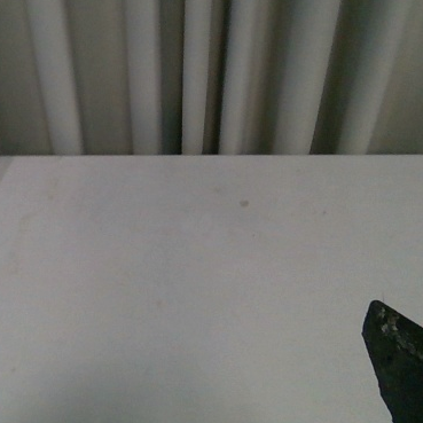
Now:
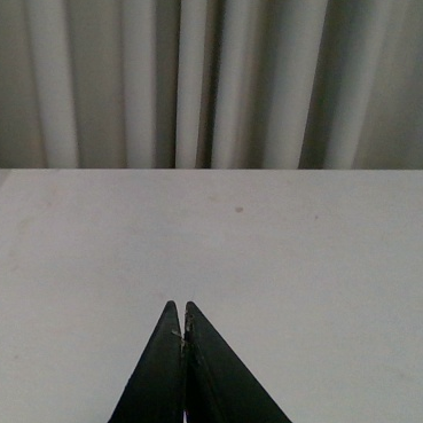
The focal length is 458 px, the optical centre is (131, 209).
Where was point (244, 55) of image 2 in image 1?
[253, 37]
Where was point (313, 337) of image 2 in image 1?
[311, 352]
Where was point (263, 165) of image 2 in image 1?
[272, 150]
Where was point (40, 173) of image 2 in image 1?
[43, 162]
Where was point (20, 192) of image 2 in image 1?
[22, 183]
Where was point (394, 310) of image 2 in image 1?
hidden
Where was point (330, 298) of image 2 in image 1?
[332, 307]
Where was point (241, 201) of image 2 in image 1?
[247, 193]
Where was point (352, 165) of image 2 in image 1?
[366, 150]
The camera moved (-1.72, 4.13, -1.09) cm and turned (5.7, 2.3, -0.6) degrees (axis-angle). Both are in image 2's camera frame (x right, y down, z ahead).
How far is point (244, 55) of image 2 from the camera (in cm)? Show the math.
Same point in image 1: (253, 37)
Lens distortion: small
Corrected for the turn = (253, 37) rotated by (-5.7, -2.3, 0.6) degrees = (232, 90)
Parallax in y = 90 − 55 = 35 px
Pixels from centre = 90 − 209 = -119 px
Depth = (focal length × move down − pixels from centre × move ahead) / parallax = (458 × 4.13 − (-119) × (-1.09)) / 35 = (1891.54 − 129.71) / 35 = 1761.83 / 35 = 50.3 cm
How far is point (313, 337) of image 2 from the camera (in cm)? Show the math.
Same point in image 1: (311, 352)
Lens distortion: small
Corrected for the turn = (311, 352) rotated by (-5.7, -2.3, 0.6) degrees = (295, 403)
Parallax in y = 403 − 337 = 66 px
Pixels from centre = 403 − 209 = 194 px
Depth = (focal length × move down − pixels from centre × move ahead) / parallax = (458 × 4.13 − 194 × (-1.09)) / 66 = (1891.54 − (-211.46)) / 66 = 2103 / 66 = 31.9 cm
